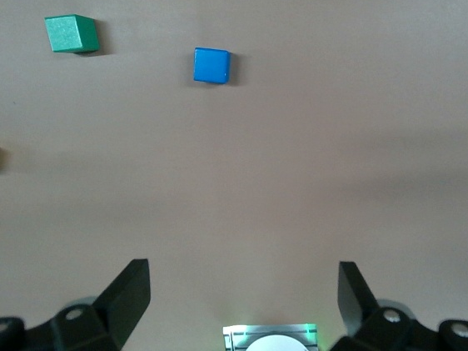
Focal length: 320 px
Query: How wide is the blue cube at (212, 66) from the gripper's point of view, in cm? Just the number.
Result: 5.7
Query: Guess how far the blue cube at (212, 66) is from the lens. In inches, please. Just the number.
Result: 19.3
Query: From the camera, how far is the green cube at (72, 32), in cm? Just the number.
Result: 48.0
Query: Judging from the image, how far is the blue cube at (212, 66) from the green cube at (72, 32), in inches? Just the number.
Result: 8.5
